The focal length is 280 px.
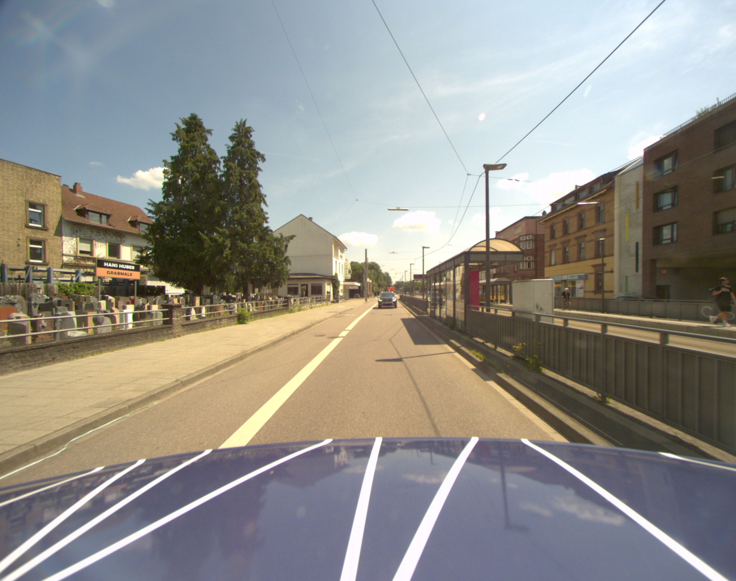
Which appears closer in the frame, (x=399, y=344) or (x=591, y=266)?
(x=399, y=344)

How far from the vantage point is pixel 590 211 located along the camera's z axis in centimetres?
3211

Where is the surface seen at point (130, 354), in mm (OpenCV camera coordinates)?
(-5914, 1617, 7300)

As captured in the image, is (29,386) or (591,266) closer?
(29,386)

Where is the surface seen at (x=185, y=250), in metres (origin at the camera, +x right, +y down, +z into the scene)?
(-13.52, -2.98, 21.73)

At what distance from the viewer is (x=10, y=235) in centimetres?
2413

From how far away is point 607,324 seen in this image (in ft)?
44.5

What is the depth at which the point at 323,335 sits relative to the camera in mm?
11248

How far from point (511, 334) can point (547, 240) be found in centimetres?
4344

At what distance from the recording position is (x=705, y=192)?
64.9 ft

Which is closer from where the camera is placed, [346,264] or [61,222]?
[61,222]

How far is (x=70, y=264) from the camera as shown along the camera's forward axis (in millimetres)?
27432

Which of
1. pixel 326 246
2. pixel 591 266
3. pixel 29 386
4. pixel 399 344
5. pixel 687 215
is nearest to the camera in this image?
pixel 29 386

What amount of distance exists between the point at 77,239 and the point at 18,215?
390cm

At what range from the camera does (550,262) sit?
40.2 m

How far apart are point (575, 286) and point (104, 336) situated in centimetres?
4565

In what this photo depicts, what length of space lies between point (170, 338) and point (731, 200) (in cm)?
3281

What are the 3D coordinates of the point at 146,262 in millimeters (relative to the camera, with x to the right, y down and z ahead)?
(-16943, -2109, 22503)

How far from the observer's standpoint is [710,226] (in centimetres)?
1948

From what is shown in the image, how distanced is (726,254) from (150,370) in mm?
36307

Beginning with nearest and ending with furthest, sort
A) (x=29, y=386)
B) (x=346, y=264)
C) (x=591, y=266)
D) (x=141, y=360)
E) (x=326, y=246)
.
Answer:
(x=29, y=386), (x=141, y=360), (x=591, y=266), (x=326, y=246), (x=346, y=264)

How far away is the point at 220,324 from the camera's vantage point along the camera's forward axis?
11.5 m

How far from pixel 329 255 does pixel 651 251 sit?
37000 millimetres
